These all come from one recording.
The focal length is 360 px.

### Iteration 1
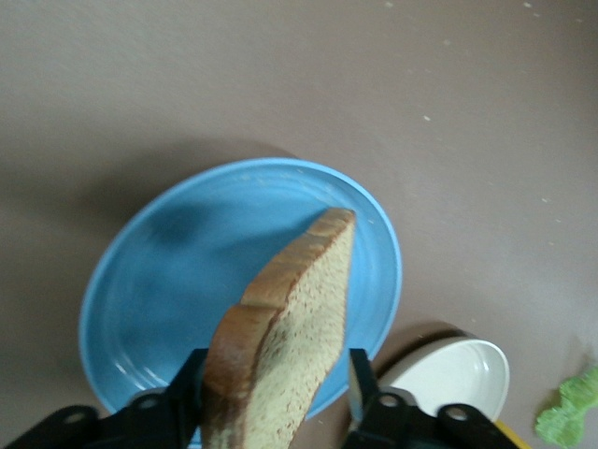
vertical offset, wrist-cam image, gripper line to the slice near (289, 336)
up by 0.9 inches

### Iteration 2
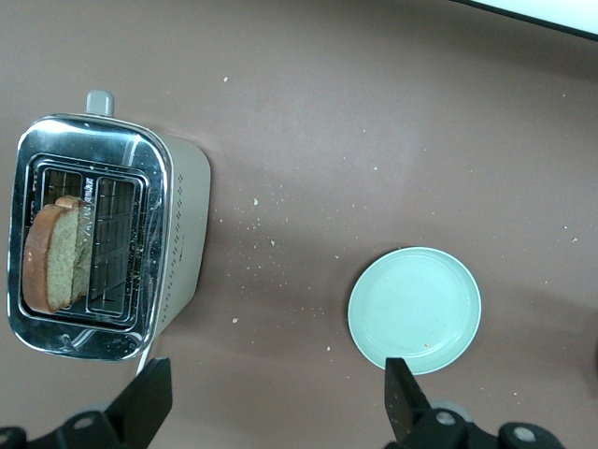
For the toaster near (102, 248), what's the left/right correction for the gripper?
left by 7.7 inches
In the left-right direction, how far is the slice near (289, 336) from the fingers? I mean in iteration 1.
right by 0.2 inches
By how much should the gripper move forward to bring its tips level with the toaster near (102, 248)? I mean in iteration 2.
8.3 inches
